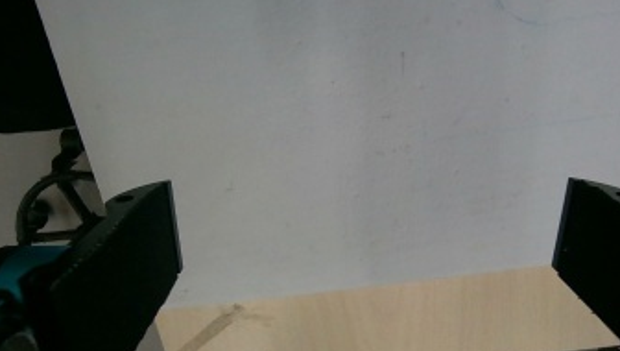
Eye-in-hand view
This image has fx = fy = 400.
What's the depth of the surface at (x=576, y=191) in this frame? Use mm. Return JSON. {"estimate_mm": 89}
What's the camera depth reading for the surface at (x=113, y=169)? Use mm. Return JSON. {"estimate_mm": 305}
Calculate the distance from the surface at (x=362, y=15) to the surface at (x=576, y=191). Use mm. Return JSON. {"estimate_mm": 211}
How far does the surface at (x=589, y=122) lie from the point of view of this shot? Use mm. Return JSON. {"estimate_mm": 291}
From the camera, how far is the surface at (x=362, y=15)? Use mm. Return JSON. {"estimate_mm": 266}
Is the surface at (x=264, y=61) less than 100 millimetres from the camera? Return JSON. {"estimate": false}
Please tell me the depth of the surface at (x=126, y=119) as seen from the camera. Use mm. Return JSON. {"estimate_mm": 292}
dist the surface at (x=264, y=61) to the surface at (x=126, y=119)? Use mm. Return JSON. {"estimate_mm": 109}
